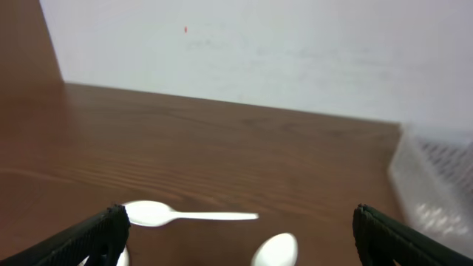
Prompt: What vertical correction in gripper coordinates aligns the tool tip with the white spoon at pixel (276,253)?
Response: The gripper's vertical error to the white spoon at pixel (276,253), expressed in its own frame, is 6.2 inches down.

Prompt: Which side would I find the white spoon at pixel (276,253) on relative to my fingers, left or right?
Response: From what I can see, right.

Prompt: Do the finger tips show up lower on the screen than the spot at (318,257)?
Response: No.

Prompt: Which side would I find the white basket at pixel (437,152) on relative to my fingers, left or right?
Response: From what I can see, right.

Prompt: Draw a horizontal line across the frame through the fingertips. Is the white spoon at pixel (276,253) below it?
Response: Yes.

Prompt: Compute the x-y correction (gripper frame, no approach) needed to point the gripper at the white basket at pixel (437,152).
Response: Shift 10.9 inches to the right and 3.8 inches down.

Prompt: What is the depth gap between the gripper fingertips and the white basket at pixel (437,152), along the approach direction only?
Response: 8.4 inches in the pointing direction.

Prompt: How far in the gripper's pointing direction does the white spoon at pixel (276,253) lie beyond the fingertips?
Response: Estimated 4.1 inches.

